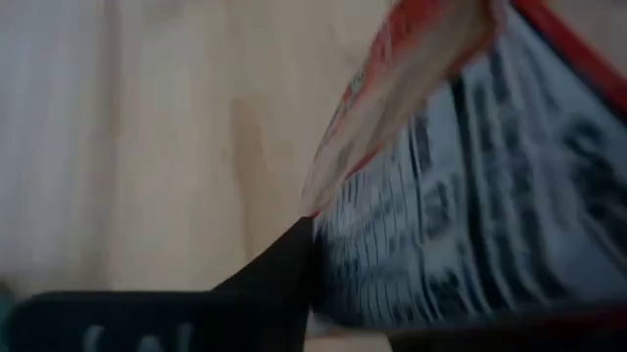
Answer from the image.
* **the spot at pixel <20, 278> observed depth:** 0.249 metres
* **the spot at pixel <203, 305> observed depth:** 0.034 metres
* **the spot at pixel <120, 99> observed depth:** 0.277 metres
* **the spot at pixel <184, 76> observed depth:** 0.265 metres
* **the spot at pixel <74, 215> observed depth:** 0.254 metres
